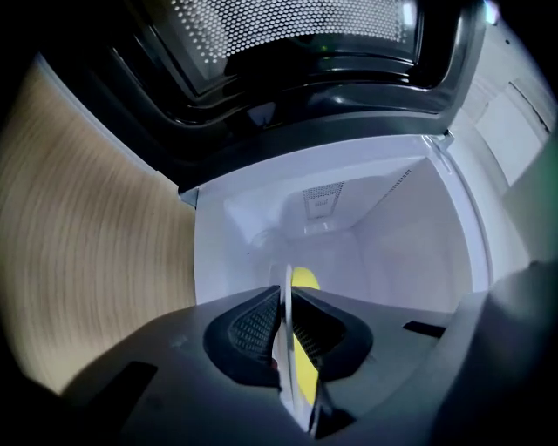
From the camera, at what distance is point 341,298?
7.3 cm

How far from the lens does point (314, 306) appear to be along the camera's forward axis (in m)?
0.071

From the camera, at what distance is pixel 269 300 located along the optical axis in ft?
0.264

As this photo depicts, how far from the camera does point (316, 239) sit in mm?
267

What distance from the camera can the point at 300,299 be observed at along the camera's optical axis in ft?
0.272

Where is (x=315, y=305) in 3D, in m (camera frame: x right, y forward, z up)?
(0.021, 0.071, -0.051)

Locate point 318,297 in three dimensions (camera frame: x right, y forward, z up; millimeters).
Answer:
(25, 77, -49)

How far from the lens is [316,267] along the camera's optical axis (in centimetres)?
25.5

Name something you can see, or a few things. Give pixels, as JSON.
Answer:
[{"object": "white plate", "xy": [292, 393]}]

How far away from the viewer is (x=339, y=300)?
71 millimetres

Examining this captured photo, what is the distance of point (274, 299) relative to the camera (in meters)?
0.086
